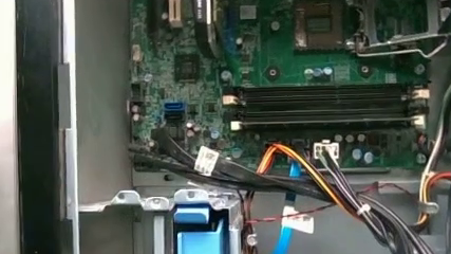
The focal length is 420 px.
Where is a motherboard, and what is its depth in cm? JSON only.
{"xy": [282, 29], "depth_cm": 34.6}
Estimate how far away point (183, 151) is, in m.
0.288
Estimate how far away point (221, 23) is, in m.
0.307
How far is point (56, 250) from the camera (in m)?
0.199
